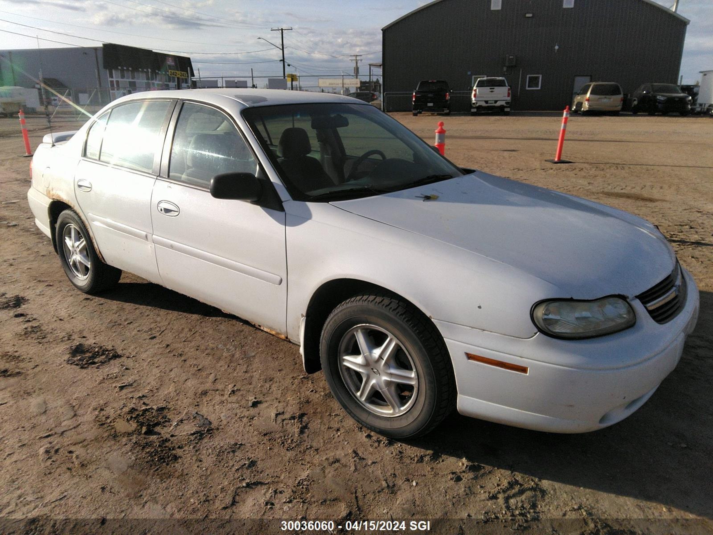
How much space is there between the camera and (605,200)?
7.54 m

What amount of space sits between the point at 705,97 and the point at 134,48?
46817 mm

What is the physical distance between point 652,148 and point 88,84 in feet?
173

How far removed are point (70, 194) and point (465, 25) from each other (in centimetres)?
3401

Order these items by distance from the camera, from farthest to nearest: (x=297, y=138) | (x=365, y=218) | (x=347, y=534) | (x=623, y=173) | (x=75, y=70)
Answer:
(x=75, y=70) > (x=623, y=173) > (x=297, y=138) > (x=365, y=218) > (x=347, y=534)

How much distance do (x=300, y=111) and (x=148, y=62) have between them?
5564 cm

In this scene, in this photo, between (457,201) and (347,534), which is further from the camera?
(457,201)

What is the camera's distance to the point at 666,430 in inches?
106

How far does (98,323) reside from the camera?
3.97 metres

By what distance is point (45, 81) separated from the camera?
160 feet

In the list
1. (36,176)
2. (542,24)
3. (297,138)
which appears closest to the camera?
(297,138)

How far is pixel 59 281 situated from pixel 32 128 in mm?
20905

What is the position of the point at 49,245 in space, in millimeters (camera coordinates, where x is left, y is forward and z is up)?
(3432, 5887, 240)

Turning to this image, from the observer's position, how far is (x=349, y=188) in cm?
301

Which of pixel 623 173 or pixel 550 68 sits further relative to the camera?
pixel 550 68

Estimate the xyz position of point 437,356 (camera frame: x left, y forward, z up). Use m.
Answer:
(-0.36, 2.32, -0.39)

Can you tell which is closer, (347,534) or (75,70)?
(347,534)

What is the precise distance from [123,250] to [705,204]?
7.47 m

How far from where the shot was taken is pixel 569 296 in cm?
214

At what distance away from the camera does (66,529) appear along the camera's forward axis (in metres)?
2.13

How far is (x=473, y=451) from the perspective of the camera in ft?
8.52

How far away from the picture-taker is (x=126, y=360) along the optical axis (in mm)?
3455

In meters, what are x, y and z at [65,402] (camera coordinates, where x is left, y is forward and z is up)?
(1.64, 2.97, -0.76)
